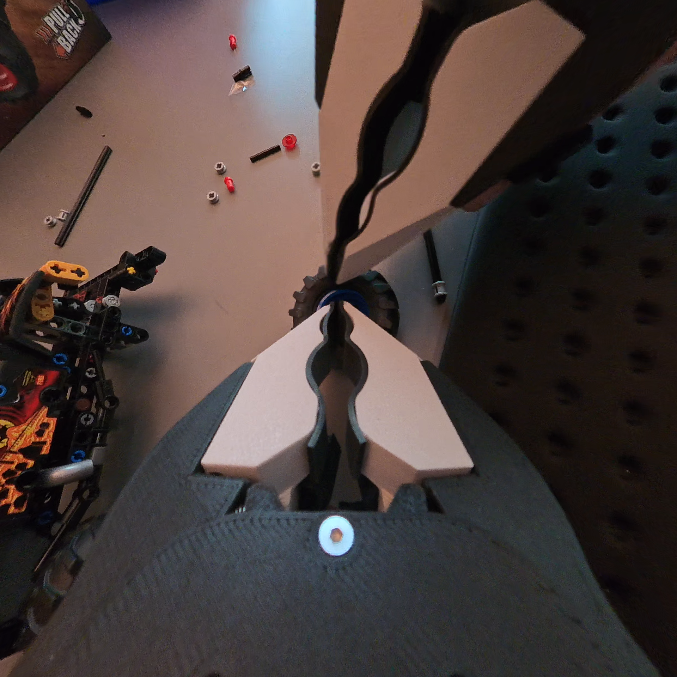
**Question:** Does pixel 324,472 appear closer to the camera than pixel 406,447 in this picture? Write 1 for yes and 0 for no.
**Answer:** 0

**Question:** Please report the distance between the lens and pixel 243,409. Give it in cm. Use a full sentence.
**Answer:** In this image, the depth of pixel 243,409 is roughly 7.8 centimeters.

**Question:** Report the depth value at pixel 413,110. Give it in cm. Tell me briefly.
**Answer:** The scene depth at pixel 413,110 is 11.2 centimeters.

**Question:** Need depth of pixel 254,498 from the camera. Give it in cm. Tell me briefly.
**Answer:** Pixel 254,498 lies at roughly 5.8 centimeters from the camera.

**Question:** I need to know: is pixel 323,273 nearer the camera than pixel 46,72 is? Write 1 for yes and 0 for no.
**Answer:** 1

